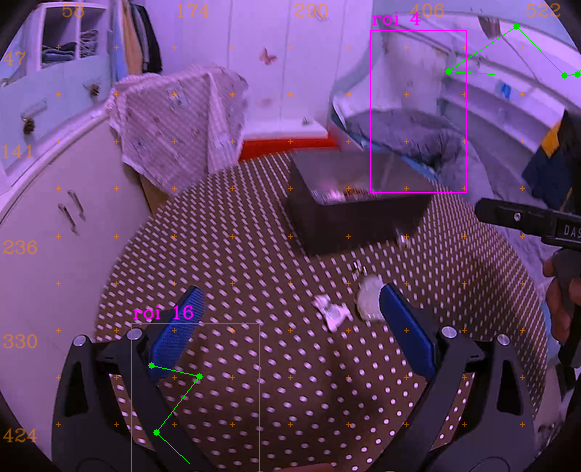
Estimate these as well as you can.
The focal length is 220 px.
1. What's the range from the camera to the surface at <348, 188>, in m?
roughly 0.291 metres
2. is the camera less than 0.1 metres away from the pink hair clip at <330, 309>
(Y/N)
N
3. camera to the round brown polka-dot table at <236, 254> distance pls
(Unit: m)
roughly 0.214 metres
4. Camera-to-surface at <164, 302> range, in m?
roughly 0.167 metres
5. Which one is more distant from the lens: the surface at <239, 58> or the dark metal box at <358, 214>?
the surface at <239, 58>
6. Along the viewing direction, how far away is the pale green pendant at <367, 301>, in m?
roughly 0.172 metres
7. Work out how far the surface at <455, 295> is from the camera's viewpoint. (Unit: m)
roughly 0.183 metres
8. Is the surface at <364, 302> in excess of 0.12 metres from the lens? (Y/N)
Y
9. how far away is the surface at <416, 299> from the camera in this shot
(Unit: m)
roughly 0.183 metres
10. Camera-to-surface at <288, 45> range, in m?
roughly 1.196 metres
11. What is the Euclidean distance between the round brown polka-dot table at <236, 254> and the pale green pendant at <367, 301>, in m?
roughly 0.129 metres
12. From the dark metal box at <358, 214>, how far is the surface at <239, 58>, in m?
roughly 1.566 metres
